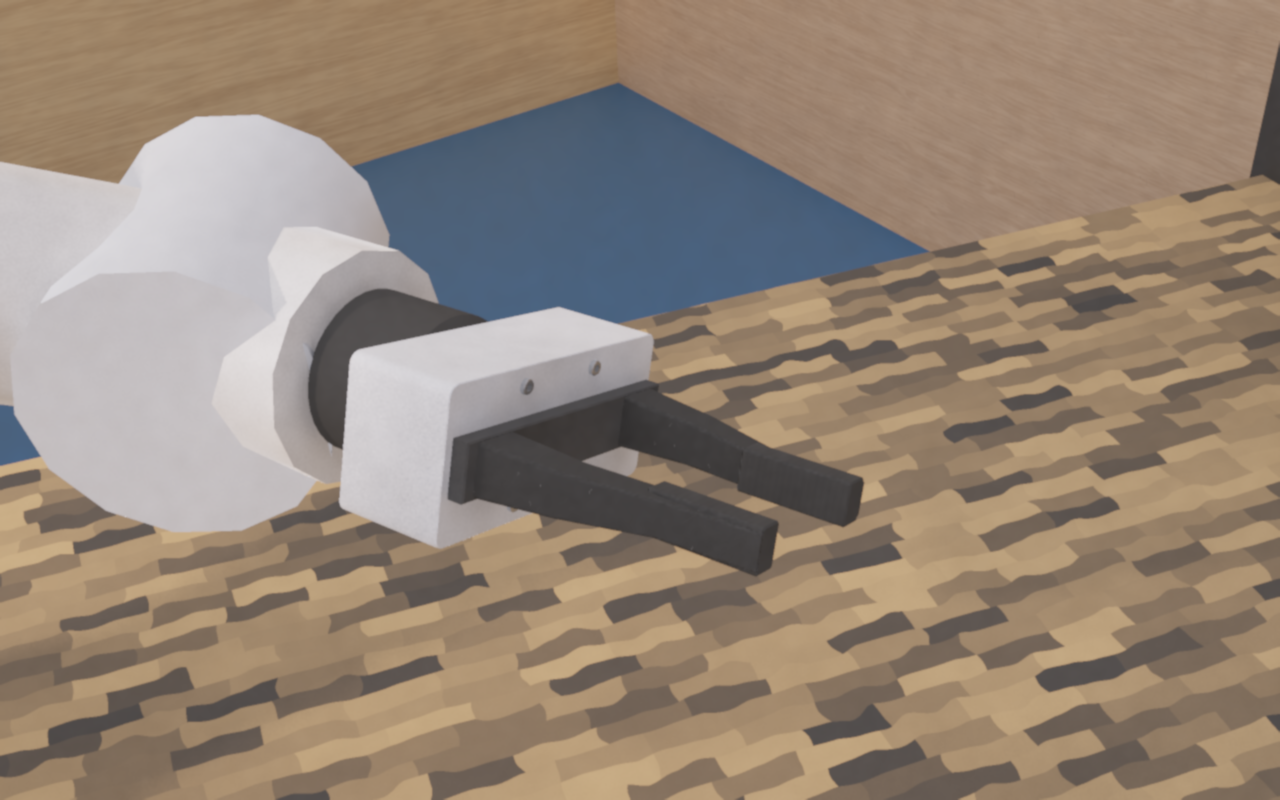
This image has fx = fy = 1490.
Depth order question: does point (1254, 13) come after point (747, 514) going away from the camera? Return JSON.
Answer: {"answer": true}
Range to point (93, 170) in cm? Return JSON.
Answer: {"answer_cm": 284.5}
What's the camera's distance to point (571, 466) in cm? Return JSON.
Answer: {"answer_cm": 40.5}
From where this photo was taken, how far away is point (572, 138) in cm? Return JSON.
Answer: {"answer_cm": 324.6}
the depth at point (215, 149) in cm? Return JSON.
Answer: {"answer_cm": 51.9}
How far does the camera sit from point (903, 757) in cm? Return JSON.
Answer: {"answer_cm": 64.7}
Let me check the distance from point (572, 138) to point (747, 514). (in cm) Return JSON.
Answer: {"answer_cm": 292.6}
